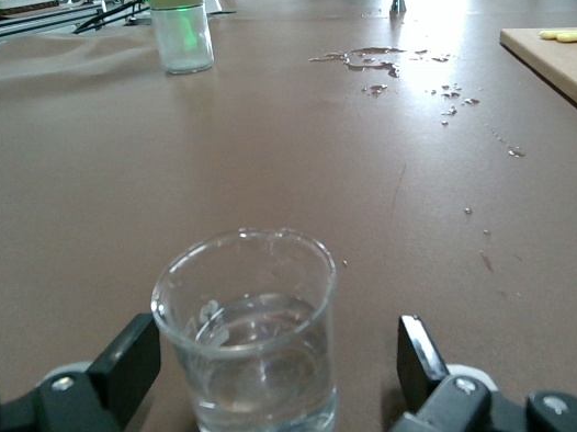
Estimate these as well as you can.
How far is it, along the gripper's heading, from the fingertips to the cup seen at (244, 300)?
About 2 centimeters.

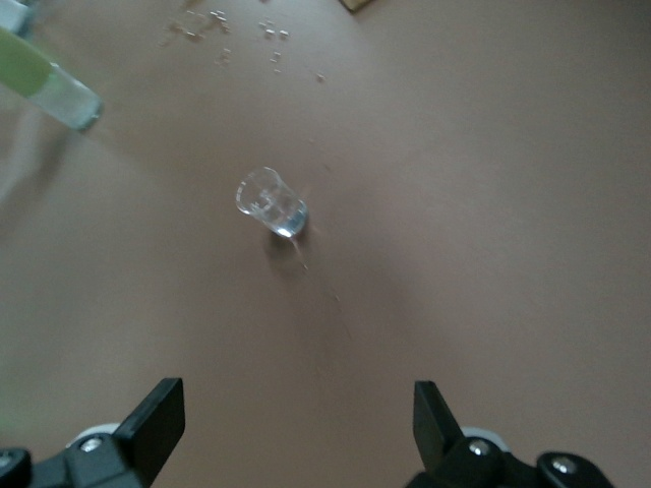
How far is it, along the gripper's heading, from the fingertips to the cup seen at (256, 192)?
About 29 centimeters.

